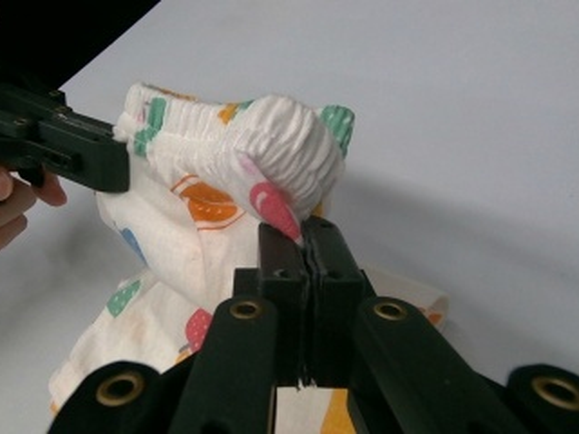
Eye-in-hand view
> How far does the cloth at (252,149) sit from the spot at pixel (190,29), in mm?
426 mm.
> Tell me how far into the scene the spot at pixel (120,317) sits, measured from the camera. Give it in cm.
20.2 cm.
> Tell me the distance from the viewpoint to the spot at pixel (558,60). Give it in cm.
21.8 cm.
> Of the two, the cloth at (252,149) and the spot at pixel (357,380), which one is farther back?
The cloth at (252,149).
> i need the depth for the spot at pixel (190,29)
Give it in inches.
17.9 in.
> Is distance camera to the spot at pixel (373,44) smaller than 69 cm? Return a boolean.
True
